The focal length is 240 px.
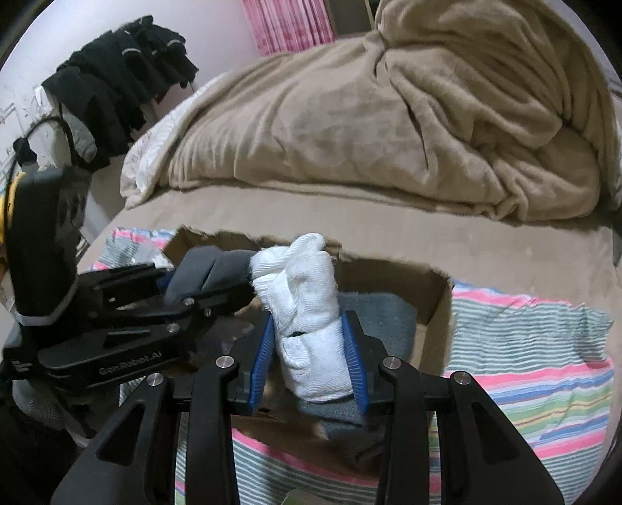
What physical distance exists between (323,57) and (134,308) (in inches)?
23.32

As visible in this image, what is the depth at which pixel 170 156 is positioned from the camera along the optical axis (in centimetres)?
49.0

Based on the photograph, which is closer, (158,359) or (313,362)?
(158,359)

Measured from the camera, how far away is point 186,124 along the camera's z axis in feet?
1.562

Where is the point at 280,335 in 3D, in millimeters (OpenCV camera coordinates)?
(-13, 41, 115)

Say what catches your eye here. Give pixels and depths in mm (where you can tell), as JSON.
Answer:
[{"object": "white rolled sock", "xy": [307, 307], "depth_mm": 108}, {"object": "striped cloth", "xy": [536, 361]}, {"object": "grey cloth", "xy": [373, 310], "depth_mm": 144}, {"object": "grey sock", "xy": [210, 272], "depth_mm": 143}]

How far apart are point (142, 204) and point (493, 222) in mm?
778

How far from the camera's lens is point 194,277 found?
141mm

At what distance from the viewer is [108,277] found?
0.129 metres

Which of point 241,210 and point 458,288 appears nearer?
point 458,288

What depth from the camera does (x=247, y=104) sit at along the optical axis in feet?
1.315

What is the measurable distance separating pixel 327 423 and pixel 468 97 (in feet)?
1.153

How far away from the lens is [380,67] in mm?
274

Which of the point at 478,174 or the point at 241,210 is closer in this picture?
the point at 478,174

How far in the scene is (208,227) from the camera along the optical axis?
1.245ft

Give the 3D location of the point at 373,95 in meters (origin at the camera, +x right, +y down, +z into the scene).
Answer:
(0.090, -0.215, 0.263)

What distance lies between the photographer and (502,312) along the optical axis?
0.159 metres

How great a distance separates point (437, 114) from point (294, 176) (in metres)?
0.240
